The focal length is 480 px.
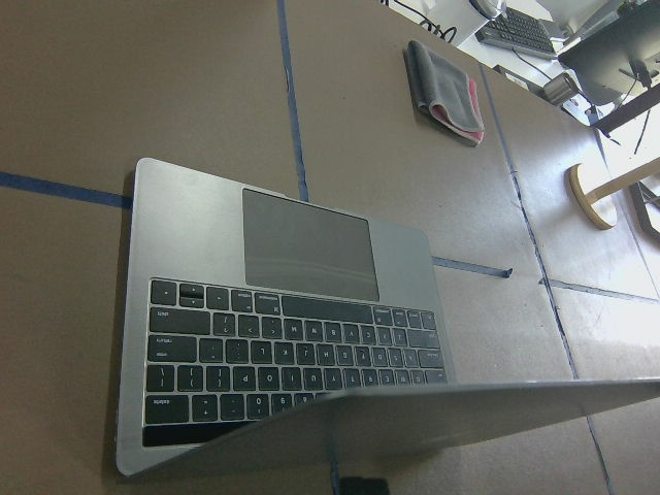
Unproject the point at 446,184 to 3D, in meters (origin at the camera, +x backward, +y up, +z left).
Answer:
(-0.602, 0.083, -0.145)

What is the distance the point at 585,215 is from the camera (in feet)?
2.766

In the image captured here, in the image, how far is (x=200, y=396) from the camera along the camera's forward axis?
307mm

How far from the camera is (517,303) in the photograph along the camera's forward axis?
1.946 ft

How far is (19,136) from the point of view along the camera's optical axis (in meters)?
0.308

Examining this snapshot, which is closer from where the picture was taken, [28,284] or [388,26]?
[28,284]

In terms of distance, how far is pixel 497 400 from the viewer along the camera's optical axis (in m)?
0.223

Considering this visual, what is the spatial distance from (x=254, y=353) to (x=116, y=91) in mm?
224

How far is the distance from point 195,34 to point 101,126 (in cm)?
14.8

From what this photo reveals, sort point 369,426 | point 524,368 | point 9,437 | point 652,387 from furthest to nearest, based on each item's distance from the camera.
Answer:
point 524,368
point 652,387
point 9,437
point 369,426

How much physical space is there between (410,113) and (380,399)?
20.01 inches

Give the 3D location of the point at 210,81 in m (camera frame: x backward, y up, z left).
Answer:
(-0.428, 0.150, 0.107)

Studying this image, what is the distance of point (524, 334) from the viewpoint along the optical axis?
22.68 inches

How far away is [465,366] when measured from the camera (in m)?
0.489

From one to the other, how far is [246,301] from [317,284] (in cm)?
7.0

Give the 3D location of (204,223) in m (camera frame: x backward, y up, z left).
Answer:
(-0.358, 0.020, 0.094)

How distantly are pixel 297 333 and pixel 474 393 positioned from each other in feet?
0.641

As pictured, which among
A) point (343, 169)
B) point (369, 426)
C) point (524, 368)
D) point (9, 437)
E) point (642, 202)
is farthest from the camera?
point (642, 202)

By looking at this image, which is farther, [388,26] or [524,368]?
[388,26]

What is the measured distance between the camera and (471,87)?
0.724 meters

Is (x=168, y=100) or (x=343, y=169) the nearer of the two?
(x=168, y=100)

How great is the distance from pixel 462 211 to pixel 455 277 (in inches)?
4.11

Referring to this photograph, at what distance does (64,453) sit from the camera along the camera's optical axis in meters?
0.258
